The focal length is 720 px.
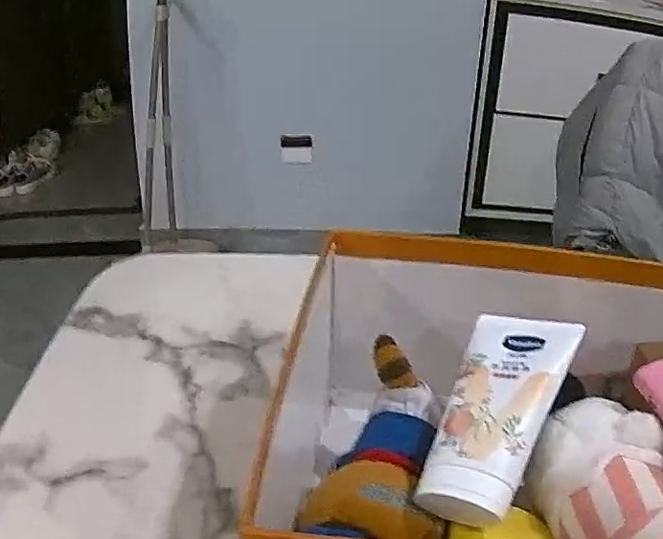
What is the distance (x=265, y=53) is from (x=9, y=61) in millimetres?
1336

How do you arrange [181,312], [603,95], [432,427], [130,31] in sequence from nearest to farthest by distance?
[432,427], [181,312], [603,95], [130,31]

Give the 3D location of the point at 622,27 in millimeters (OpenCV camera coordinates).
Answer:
(688, -637, 1617)

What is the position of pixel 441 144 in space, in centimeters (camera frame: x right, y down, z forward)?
(26.5, -32.0, 177.0)

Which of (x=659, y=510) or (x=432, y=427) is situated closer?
(x=659, y=510)

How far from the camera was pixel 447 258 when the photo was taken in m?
0.36

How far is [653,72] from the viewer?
0.84m

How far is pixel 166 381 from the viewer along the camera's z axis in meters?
0.43

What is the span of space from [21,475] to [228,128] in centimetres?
146.3

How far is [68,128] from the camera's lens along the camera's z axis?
115.69 inches

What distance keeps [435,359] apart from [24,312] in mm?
1589

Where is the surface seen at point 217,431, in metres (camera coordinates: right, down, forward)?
(-0.065, 0.089, 0.393)

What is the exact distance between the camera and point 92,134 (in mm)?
2862

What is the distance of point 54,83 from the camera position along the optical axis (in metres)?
2.78

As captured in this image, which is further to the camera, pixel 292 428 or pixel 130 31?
pixel 130 31

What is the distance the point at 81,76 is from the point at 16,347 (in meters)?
1.79

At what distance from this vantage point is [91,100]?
3036 mm

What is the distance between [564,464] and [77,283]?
5.733 feet

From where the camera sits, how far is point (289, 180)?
1827mm

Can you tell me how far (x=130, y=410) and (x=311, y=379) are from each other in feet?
0.45

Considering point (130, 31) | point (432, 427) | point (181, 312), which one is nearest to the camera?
point (432, 427)

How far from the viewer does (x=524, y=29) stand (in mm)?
1633
